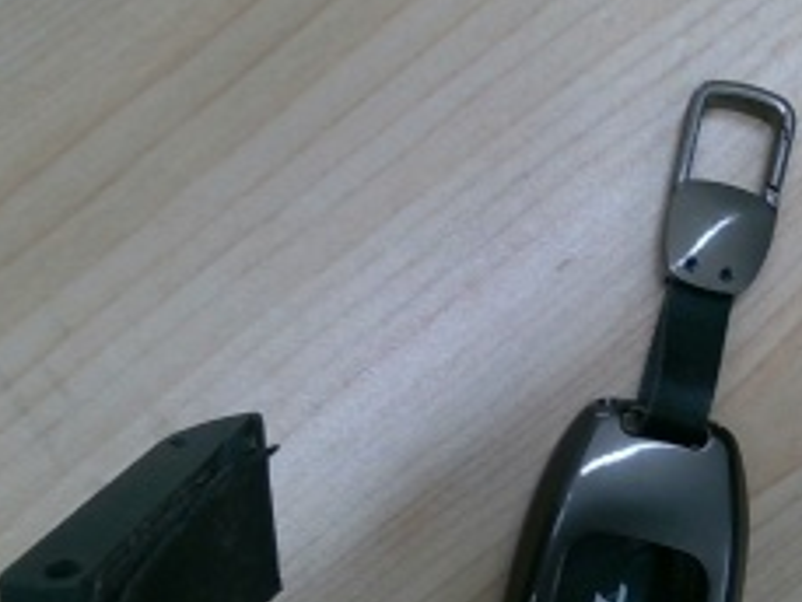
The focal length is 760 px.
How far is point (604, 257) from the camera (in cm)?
15.1
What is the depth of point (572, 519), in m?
0.134
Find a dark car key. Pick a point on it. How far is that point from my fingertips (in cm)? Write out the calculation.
Where the fingertips would meet: at (577, 449), depth: about 11.2 cm
Dark car key: at (628, 568), depth: about 13.7 cm
Ahead = object depth - fingertip depth = 13.7 - 11.2 = 2.5 cm
Right of the fingertips: about 1.2 cm
Down from the fingertips: about 2.3 cm
Distance = sqrt(ahead^2 + right^2 + down^2) = sqrt(2.5^2 + 1.2^2 + 2.3^2) = 3.6 cm
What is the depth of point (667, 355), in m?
0.140
